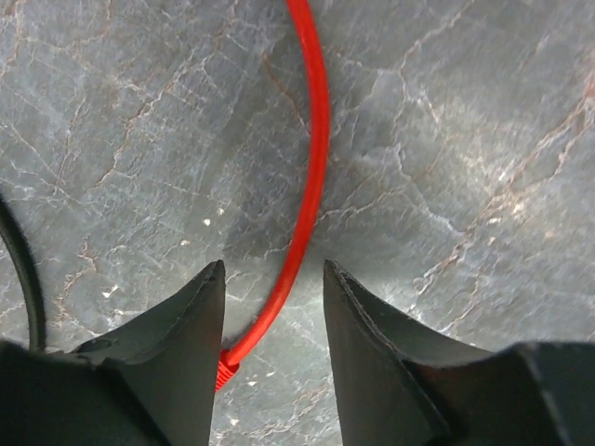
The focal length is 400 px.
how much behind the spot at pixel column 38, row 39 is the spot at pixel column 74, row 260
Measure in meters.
0.031 meters
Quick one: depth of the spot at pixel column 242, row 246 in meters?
0.155 meters
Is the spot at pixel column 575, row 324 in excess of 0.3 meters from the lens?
no
